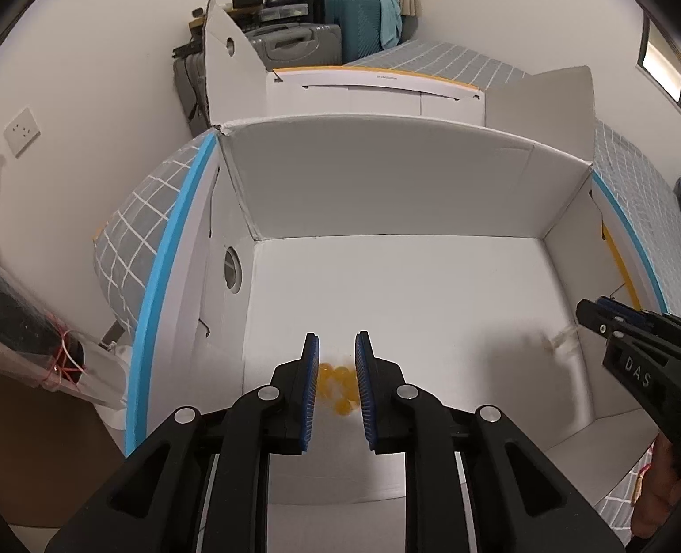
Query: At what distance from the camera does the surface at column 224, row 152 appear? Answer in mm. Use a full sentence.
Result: Looking through the camera, the surface at column 224, row 152 is about 155mm away.
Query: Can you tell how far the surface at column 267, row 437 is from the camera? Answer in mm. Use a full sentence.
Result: From where the picture was taken, the surface at column 267, row 437 is about 60mm away.
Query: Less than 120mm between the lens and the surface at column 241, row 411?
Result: Yes.
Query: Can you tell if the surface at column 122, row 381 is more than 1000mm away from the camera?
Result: No.
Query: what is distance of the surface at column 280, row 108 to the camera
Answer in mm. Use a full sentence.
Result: From the viewpoint of this photo, the surface at column 280, row 108 is 325mm away.
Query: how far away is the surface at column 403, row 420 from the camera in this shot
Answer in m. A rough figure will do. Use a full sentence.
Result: From the lens, the surface at column 403, row 420 is about 0.07m away.
